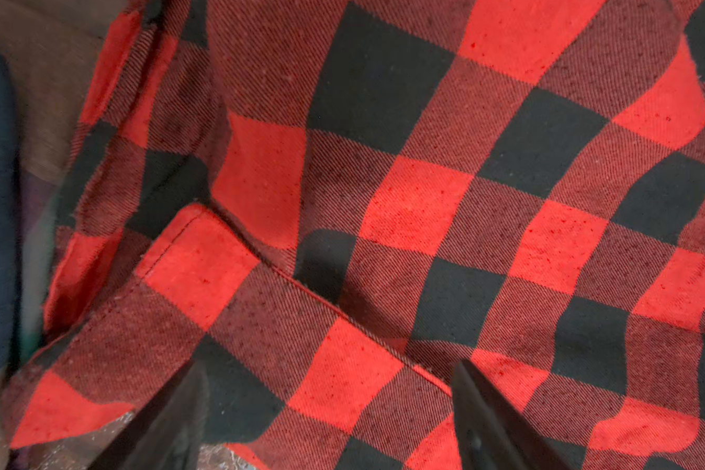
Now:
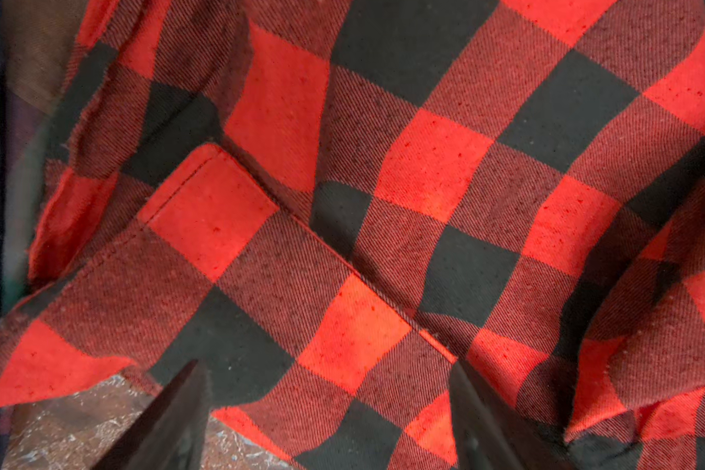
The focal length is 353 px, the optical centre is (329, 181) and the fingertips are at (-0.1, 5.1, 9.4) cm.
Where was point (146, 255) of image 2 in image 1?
[143, 308]
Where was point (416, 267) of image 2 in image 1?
[407, 300]
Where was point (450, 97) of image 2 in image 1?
[425, 142]
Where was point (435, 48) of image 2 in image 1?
[403, 102]
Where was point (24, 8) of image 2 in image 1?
[35, 96]
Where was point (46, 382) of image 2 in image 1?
[61, 424]
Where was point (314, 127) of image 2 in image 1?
[292, 190]
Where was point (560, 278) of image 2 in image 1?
[551, 295]
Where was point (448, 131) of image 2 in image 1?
[428, 172]
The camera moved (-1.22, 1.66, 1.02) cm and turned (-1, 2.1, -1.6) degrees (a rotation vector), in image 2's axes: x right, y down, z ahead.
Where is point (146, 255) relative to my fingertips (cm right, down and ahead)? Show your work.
Match in image 1: (143, 308)
Lens distortion: small, but non-square pixels can throw off triangulation
Depth: about 11.7 cm
Right of the camera: about -6.1 cm
Down from the camera: about 2.3 cm
From the fingertips = (right, down, depth) - fingertips = (-6.1, 2.3, 11.7) - (-0.1, 5.1, 9.4) = (-6.0, -2.8, 2.3) cm
Would closing now pinch that exact spot? no
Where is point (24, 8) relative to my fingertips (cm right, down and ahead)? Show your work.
Match in image 1: (35, 96)
Lens distortion: small
With the camera's turn undone = (35, 96) rotated by (1, -2.1, 1.6) degrees = (14, 78)
Disparity in y = 78 - 8 = 70 px
Pixels from centre = 78 - 181 = -103 px
Depth = (focal length * move down - pixels from centre * move ahead) / disparity = (353 * 1.66 - (-103) * 1.02) / 70 = (585.98 - (-105.06)) / 70 = 691.04 / 70 = 9.9 cm
Right of the camera: about -8.6 cm
Down from the camera: about -4.5 cm
From the fingertips = (right, down, depth) - fingertips = (-8.6, -4.5, 9.9) - (-0.1, 5.1, 9.4) = (-8.5, -9.6, 0.5) cm
Would closing now pinch that exact spot? no
